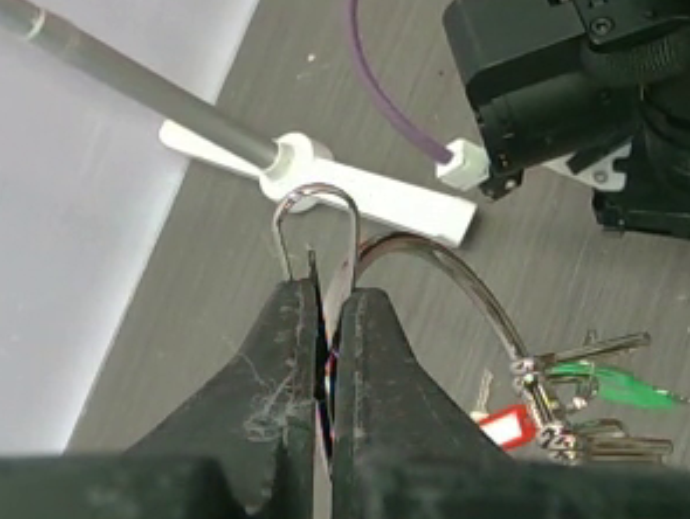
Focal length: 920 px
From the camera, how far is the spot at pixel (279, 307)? 12.9cm
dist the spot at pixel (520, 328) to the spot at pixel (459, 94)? 18.5cm
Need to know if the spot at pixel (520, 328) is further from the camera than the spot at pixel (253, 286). No
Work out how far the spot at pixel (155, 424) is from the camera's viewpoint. 76.9cm
